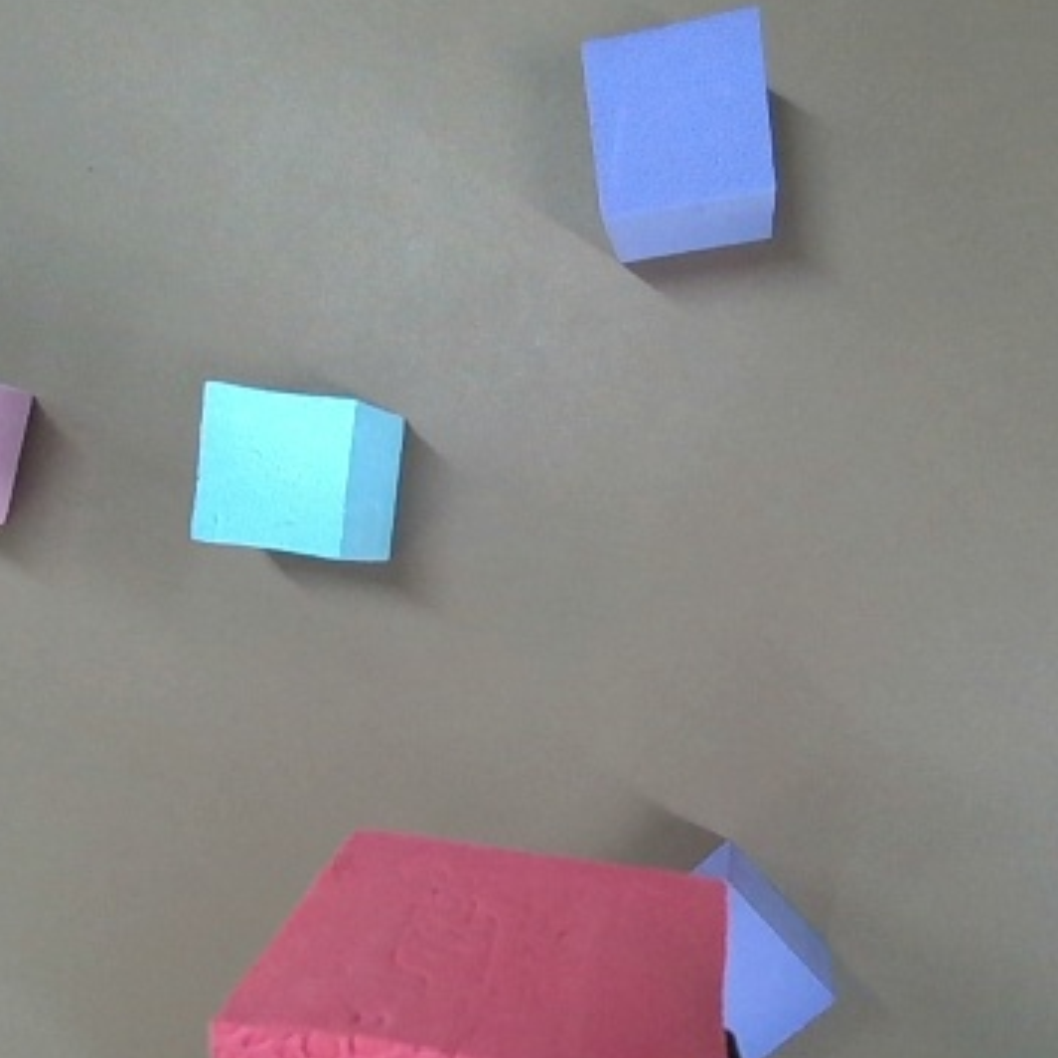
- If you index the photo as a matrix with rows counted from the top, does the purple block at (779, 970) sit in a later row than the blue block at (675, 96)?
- Yes
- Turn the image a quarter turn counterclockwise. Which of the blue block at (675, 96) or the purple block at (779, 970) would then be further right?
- The purple block
